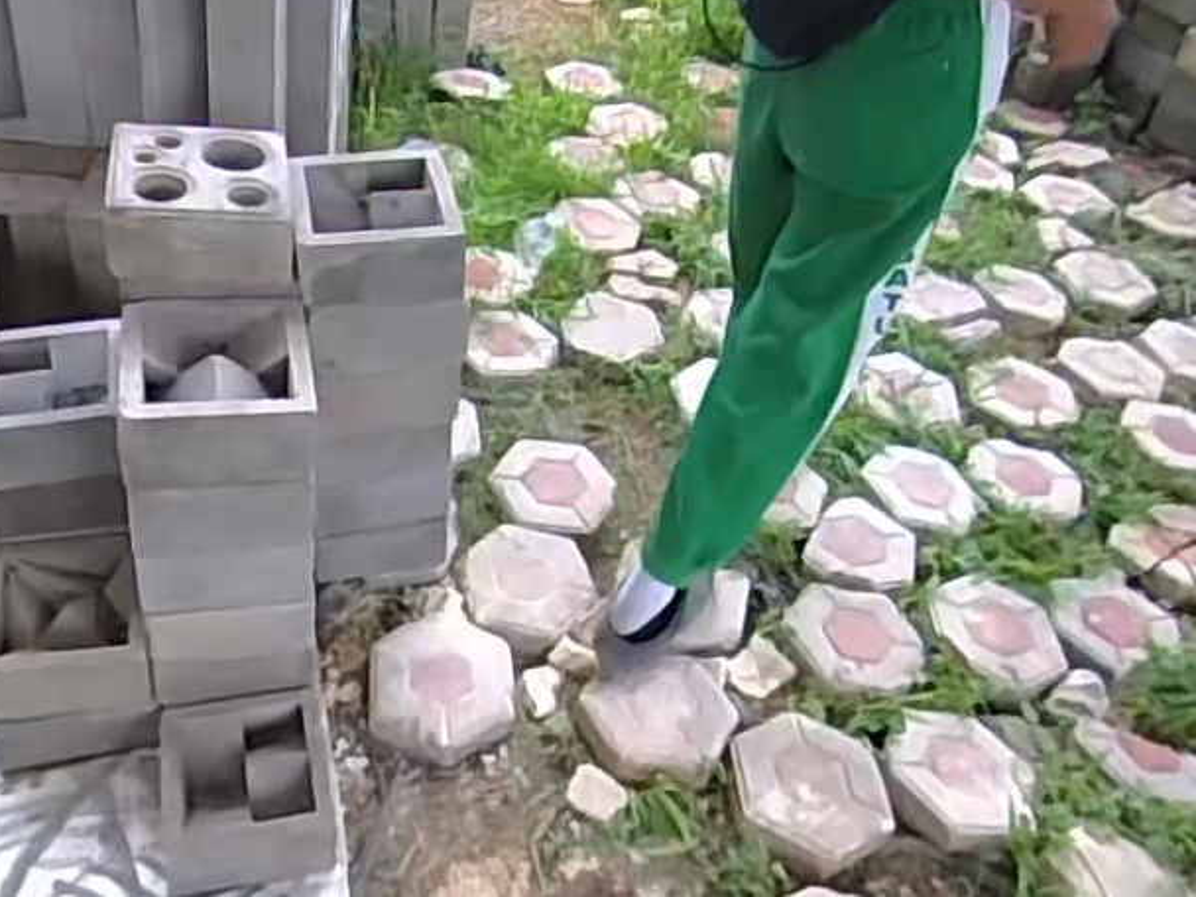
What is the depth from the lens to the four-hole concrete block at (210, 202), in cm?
134.7
